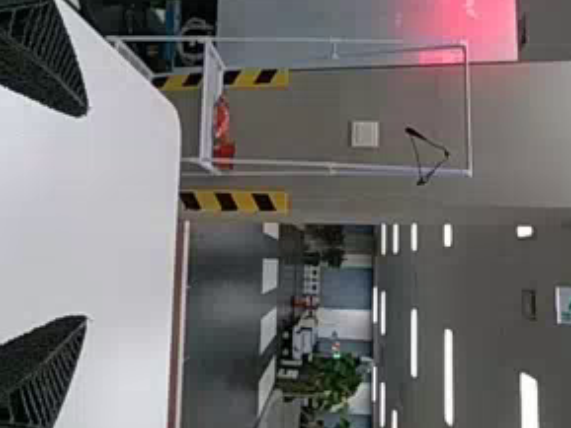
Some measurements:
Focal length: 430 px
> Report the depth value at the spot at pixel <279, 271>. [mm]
Depth: 8687 millimetres.
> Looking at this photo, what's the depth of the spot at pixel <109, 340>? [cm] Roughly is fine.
It's roughly 39 centimetres from the lens.
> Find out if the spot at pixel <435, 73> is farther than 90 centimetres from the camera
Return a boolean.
true
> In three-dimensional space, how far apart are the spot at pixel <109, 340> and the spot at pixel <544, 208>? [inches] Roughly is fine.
The distance is about 81 inches.
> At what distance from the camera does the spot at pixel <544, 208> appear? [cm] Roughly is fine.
Close to 197 centimetres.
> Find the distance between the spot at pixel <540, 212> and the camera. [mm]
I'd say 2050 millimetres.
